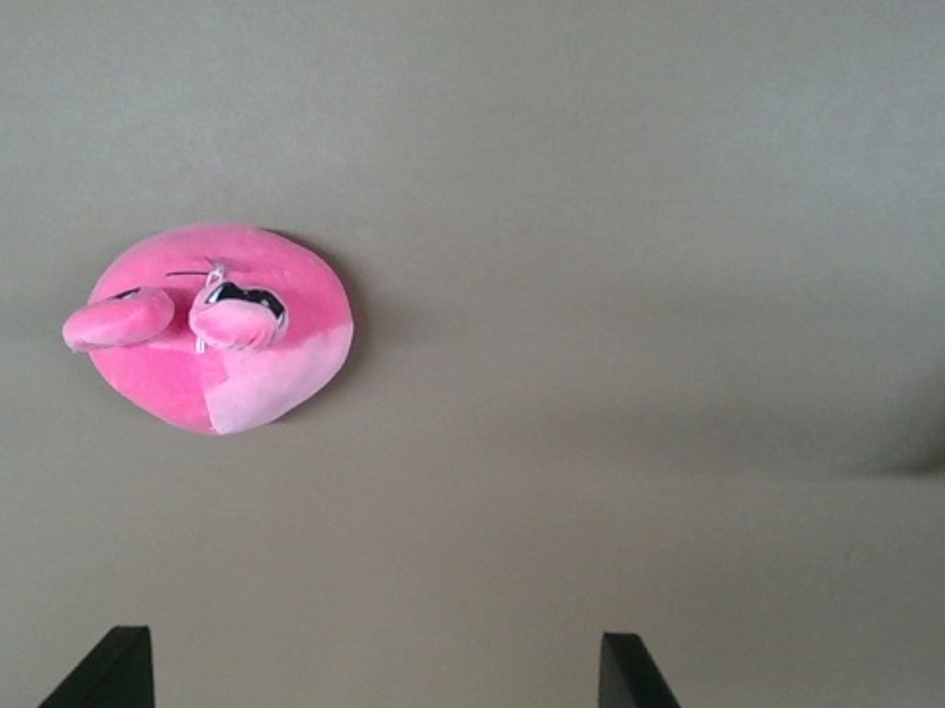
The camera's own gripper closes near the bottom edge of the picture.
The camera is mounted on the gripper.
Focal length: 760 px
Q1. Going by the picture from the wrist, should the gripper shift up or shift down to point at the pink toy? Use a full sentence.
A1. In the gripper's camera frame, the direction toward the pink toy is up.

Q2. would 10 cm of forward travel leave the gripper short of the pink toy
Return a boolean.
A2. true

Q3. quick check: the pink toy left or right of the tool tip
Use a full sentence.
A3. To reach the pink toy, the hand has to go left.

